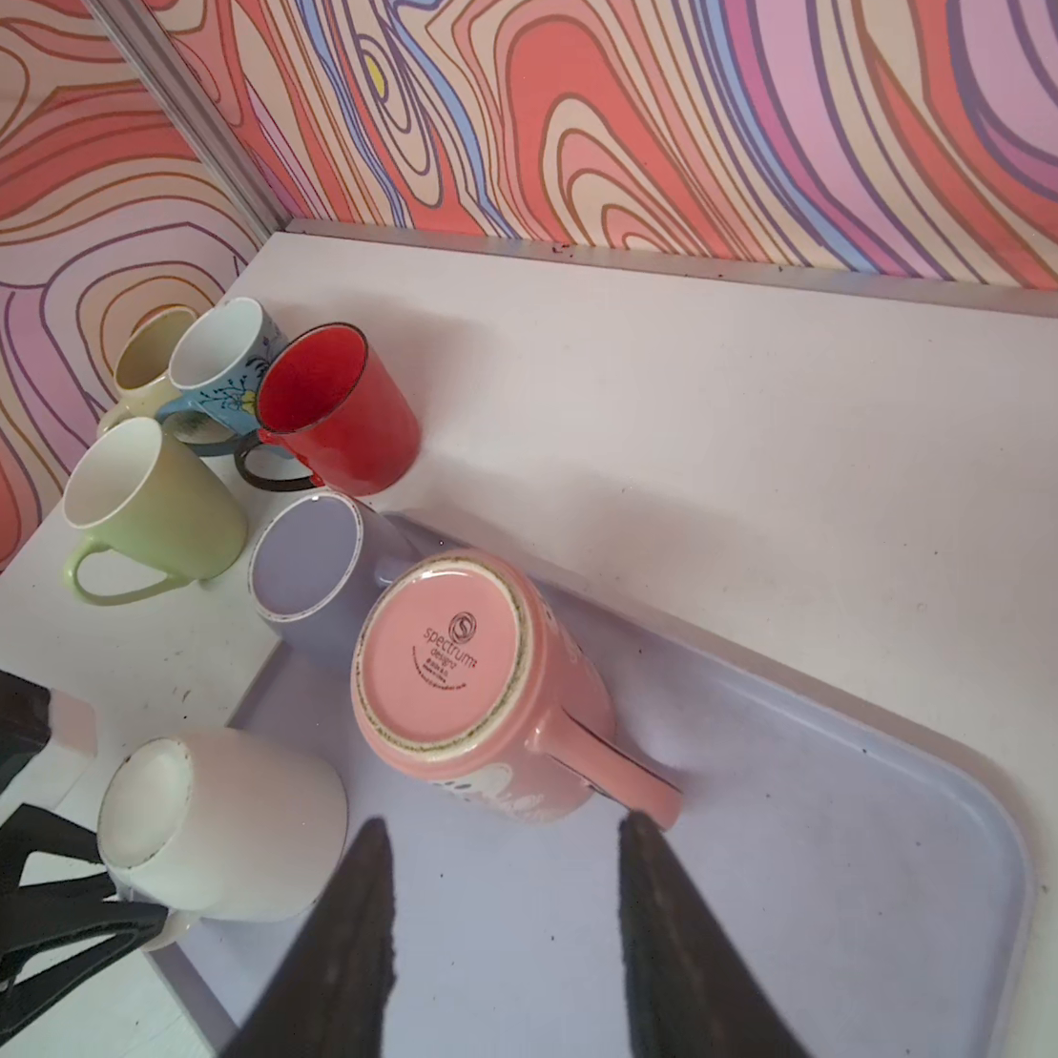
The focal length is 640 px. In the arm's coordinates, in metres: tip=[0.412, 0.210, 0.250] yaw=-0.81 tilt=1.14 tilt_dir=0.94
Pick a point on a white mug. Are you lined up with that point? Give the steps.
White mug: at (228, 825)
Where the gripper would land if lowered vertically: (684, 936)
Offset right in the image ≈ -0.192 m
Offset up in the image ≈ 0.043 m
Image right, in the arm's axes = (cos(yaw), sin(yaw)) = (cos(-0.81), sin(-0.81)) = (0.689, -0.724)
Image up, in the arm's axes = (-sin(yaw), cos(yaw)) = (0.724, 0.689)
Move = offset right × image right + offset up × image up = -0.192 × (0.689, -0.724) + 0.043 × (0.724, 0.689) = (-0.101, 0.169) m
Goal = tip + move = (0.412, 0.210) + (-0.101, 0.169) = (0.311, 0.379) m
Length of the move = √((-0.101)² + 0.169²) = 0.197 m
Lined up (within 0.02 m)? 0.197 ≥ 0.02, so no
